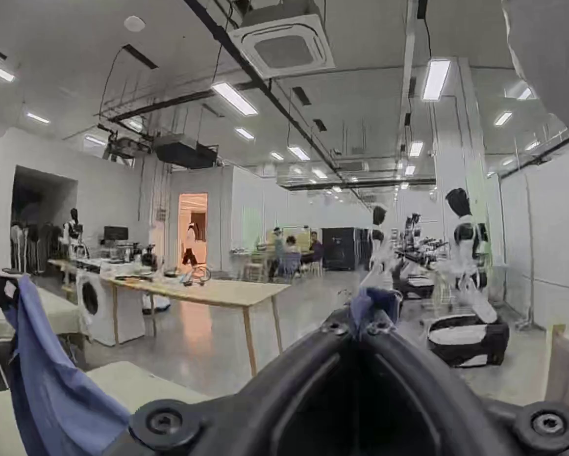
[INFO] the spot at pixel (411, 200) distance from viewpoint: 7.76 metres.
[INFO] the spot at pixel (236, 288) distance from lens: 2.37 metres.
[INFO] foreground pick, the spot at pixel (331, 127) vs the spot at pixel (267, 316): The spot at pixel (267, 316).
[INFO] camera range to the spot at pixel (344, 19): 4.17 metres.
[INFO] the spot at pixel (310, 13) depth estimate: 2.23 metres.
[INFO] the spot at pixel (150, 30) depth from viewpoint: 4.64 metres.
